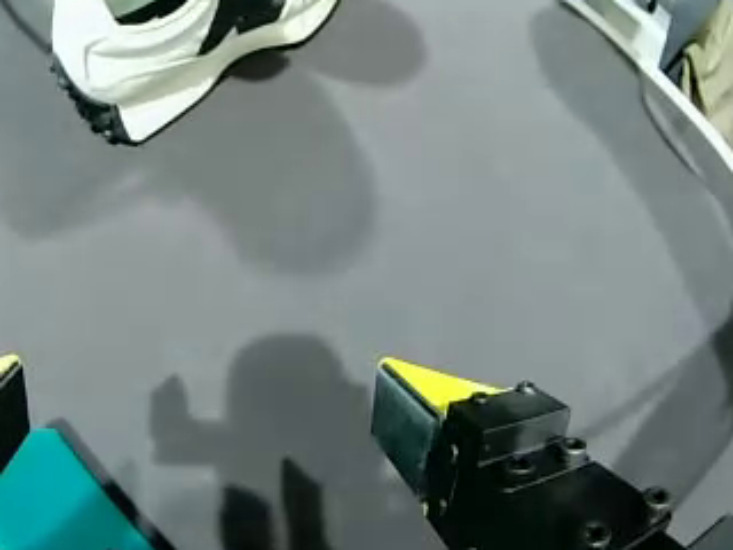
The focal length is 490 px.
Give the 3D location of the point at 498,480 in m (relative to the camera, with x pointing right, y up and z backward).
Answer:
(0.024, -0.034, -0.074)

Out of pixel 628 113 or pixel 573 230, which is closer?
pixel 573 230

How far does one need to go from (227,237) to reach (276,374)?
0.09 meters

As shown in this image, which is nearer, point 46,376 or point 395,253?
point 46,376

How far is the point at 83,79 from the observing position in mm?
238

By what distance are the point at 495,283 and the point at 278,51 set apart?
0.24m

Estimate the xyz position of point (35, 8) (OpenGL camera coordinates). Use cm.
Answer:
(-29.5, 24.5, -31.9)

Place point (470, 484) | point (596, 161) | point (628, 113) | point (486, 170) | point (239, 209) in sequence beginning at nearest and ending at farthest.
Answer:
point (470, 484), point (239, 209), point (486, 170), point (596, 161), point (628, 113)

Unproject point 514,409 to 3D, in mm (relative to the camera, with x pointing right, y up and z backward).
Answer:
(28, -25, -85)

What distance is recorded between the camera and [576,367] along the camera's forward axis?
33.5 centimetres

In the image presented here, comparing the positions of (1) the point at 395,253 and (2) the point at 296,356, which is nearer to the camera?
(2) the point at 296,356

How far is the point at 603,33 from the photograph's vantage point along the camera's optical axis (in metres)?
0.46

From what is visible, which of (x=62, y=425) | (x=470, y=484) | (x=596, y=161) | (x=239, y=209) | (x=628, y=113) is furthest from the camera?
(x=628, y=113)

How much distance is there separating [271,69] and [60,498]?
32.8cm

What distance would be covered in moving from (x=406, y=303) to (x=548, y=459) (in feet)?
0.79

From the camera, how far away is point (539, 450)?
3.19 inches

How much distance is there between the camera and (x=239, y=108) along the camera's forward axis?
1.088 feet

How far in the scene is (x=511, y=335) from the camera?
0.33m

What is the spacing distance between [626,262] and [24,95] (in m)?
0.52

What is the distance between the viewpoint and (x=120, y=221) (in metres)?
0.29

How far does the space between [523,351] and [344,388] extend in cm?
12.9

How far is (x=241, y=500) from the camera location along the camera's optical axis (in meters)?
0.26

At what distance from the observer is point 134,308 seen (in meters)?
0.28
